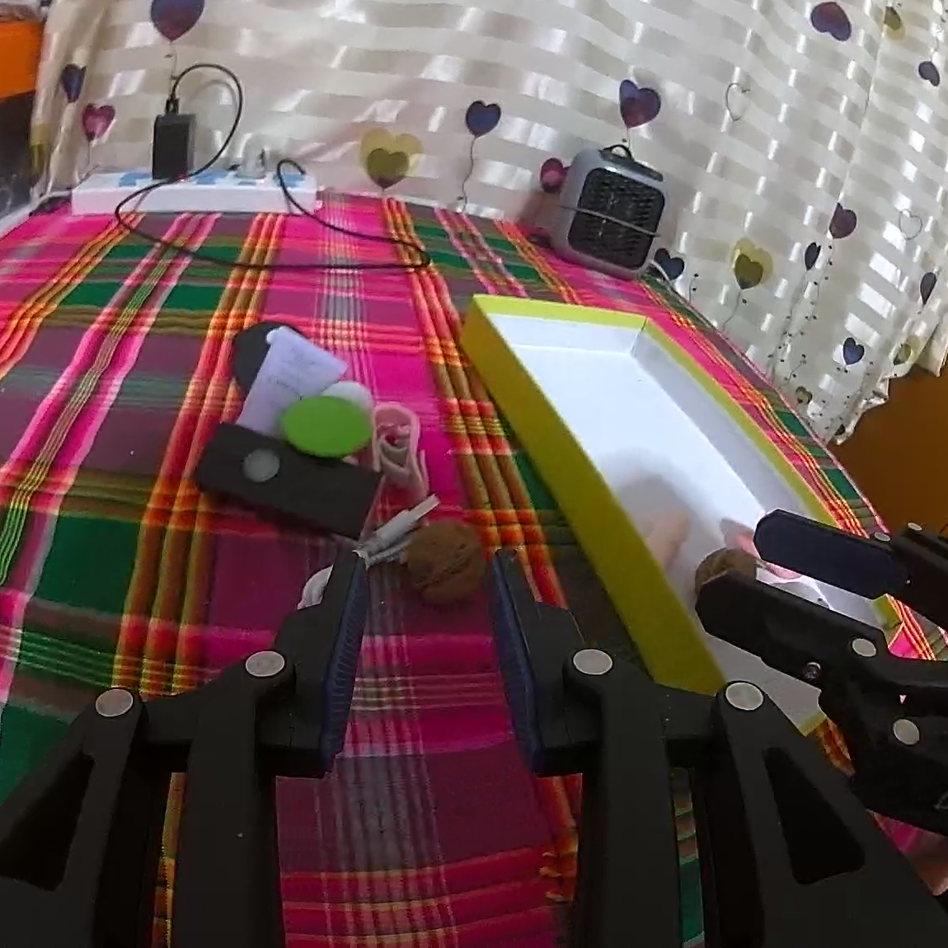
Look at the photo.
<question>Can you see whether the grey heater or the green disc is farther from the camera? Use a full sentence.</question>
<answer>Ranking the grey heater and the green disc by depth, the farther comes out as the grey heater.</answer>
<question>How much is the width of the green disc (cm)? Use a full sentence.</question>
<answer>The width across the green disc works out to 3.4 centimetres.</answer>
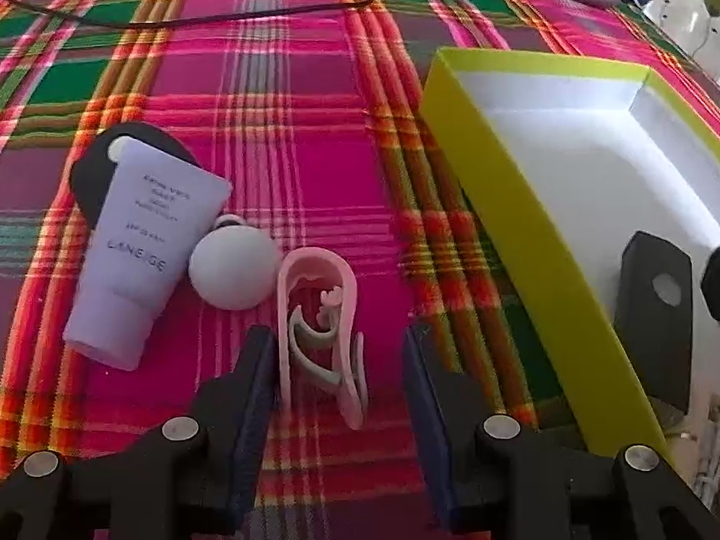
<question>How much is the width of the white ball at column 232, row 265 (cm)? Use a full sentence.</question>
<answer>The width across the white ball at column 232, row 265 works out to 2.3 centimetres.</answer>
